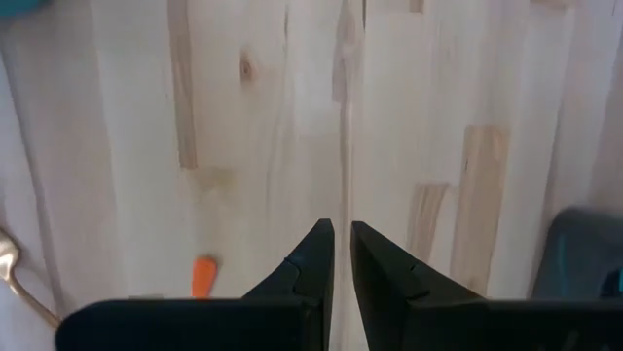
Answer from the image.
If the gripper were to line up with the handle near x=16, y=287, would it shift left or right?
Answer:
The handle near x=16, y=287? left.
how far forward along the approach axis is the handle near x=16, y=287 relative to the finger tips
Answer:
That'd be 8.2 centimetres.
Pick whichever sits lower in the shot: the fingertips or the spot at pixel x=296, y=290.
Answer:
The spot at pixel x=296, y=290 is lower in the shot.
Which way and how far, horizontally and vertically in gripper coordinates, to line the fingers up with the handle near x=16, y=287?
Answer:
It's 21.8 centimetres to the left and 9.0 centimetres down.
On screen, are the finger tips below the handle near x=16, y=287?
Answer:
No.
